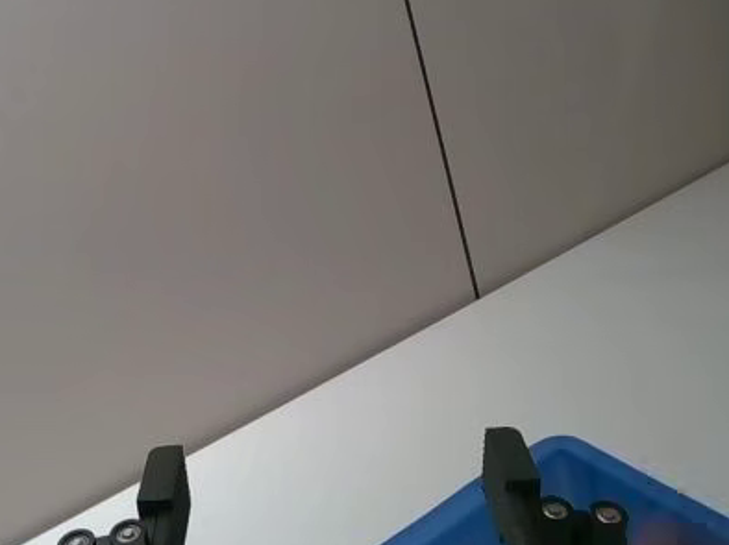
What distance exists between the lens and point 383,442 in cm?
51.0

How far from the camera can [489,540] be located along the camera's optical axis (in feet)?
1.114

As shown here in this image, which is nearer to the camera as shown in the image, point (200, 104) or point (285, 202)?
point (200, 104)

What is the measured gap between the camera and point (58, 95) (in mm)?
445

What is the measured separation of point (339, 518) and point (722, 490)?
0.690 ft

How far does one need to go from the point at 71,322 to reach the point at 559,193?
1.487 feet

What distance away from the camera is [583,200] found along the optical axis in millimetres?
717

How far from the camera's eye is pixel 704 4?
0.727 metres

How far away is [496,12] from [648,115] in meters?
0.212

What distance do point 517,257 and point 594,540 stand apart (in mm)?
542

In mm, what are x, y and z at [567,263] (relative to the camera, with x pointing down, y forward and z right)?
(-10, 693, 185)

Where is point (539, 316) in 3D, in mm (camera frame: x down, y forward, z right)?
(35, 614, 141)

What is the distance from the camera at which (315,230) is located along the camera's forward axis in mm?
566

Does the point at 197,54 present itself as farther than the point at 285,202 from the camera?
No

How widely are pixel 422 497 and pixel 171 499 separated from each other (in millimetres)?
308

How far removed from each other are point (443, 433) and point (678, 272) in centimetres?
26.4

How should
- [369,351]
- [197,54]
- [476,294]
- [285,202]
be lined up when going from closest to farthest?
1. [197,54]
2. [285,202]
3. [369,351]
4. [476,294]

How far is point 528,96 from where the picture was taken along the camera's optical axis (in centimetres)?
65.2

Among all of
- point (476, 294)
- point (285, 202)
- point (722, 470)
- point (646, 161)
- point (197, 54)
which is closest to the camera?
point (722, 470)

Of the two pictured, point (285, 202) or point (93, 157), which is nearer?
point (93, 157)

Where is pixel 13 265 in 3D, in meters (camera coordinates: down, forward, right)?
(-0.004, 0.443, -0.222)

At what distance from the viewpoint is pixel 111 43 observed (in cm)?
45.8

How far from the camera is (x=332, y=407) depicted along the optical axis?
56.1 cm
